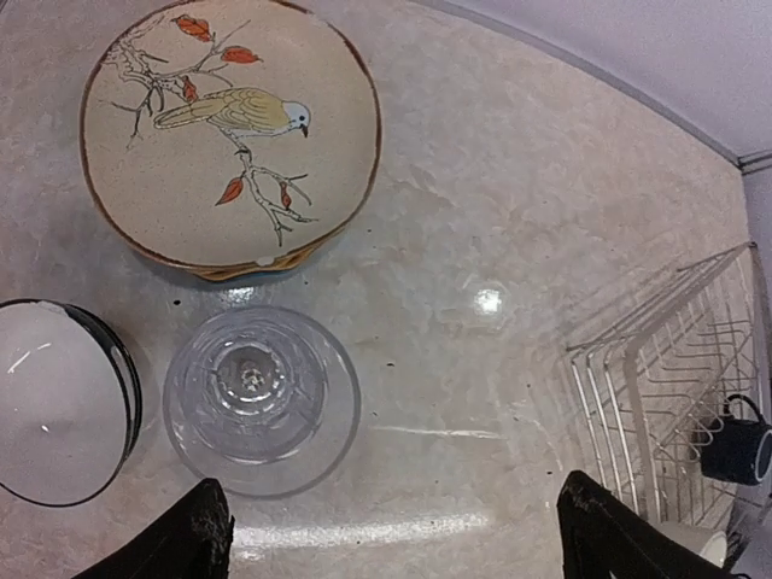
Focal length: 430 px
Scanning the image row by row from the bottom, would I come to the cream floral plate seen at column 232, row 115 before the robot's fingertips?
no
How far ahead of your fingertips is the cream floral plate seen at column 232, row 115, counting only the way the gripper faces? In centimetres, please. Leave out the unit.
21.2
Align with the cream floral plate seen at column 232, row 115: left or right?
left
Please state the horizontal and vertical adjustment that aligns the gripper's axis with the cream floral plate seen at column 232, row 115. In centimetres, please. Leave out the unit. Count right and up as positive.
[-10.1, 8.0]
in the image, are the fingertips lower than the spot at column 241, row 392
yes
